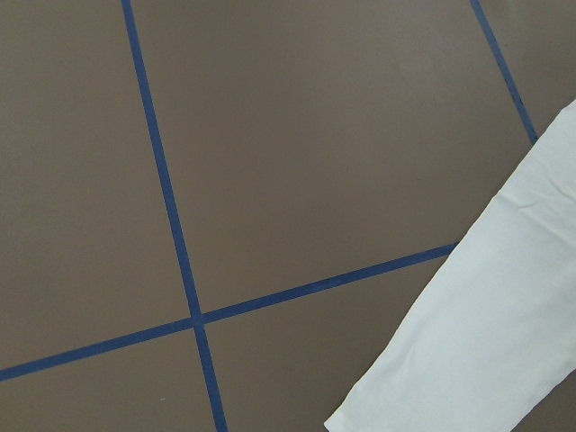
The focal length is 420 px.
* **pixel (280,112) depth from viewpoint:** 18 inches
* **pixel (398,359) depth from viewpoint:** 16 inches
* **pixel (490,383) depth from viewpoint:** 16 inches
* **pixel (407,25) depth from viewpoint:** 19 inches
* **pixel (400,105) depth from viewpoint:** 18 inches
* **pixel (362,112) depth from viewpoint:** 18 inches
